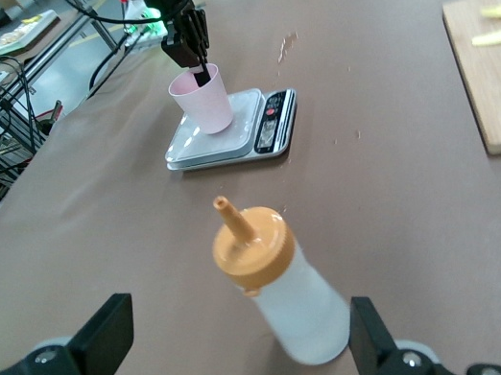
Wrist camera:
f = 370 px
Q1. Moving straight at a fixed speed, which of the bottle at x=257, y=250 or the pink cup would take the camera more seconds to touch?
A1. the pink cup

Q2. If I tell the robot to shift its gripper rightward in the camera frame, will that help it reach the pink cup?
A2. no

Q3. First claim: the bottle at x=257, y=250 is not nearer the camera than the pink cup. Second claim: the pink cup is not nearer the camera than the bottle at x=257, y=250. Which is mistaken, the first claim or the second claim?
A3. the first claim

